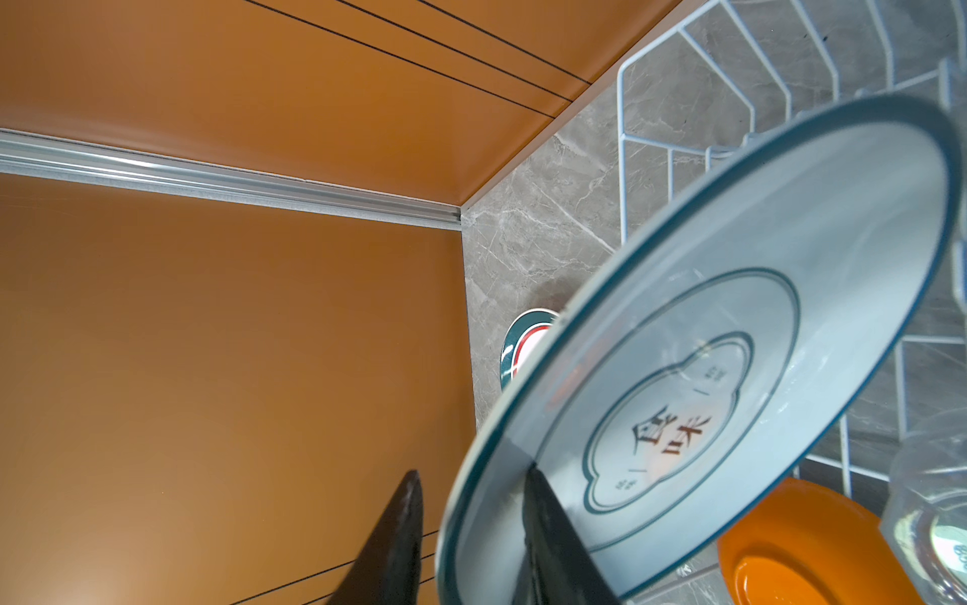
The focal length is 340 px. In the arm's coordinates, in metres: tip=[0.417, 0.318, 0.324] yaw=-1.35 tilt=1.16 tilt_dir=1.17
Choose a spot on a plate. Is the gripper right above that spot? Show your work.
Plate: at (716, 345)
Going straight down, the gripper lands at: (848, 389)
Error right in the image: about 0.031 m (measured in the arm's xy plane; from this camera angle, the point appears left of the landing spot)
Error up in the image: about 0.036 m
Image right, in the arm's axes = (cos(yaw), sin(yaw)) = (cos(-1.35), sin(-1.35)) = (0.219, -0.976)
Image up, in the arm's axes = (-sin(yaw), cos(yaw)) = (0.976, 0.219)
Move = error right * image right + error up * image up = 0.031 * (0.219, -0.976) + 0.036 * (0.976, 0.219) = (0.042, -0.022) m
Goal = tip + move = (0.417, 0.318) + (0.042, -0.022) = (0.459, 0.296) m
Length of the move = sqrt(0.042^2 + (-0.022)^2) = 0.047 m
Lined up (within 0.02 m)? 0.047 >= 0.02, so no
